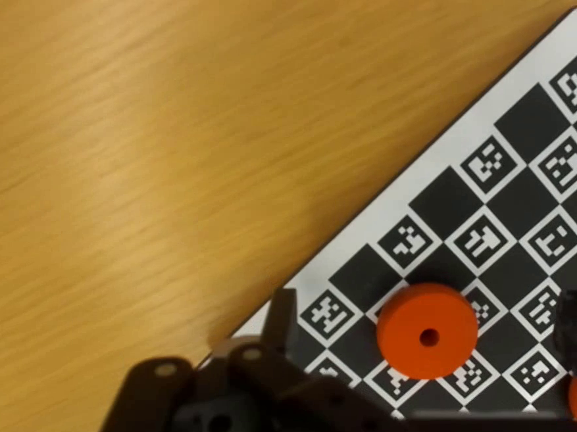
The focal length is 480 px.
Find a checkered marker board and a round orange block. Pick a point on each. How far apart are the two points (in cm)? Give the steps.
Checkered marker board: at (561, 196), depth ~ 17.5 cm
Round orange block: at (427, 327), depth ~ 17.6 cm
Difference in the image plane ~ 6.8 cm
Depth difference = 17.6 - 17.5 = 0.1 cm
Total distance = sqrt(difference in the image plane**2 + depth difference**2) = sqrt(6.8**2 + 0.1**2) = 6.8 cm
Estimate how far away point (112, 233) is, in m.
0.18
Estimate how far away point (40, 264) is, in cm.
18.8
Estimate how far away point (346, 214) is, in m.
0.18
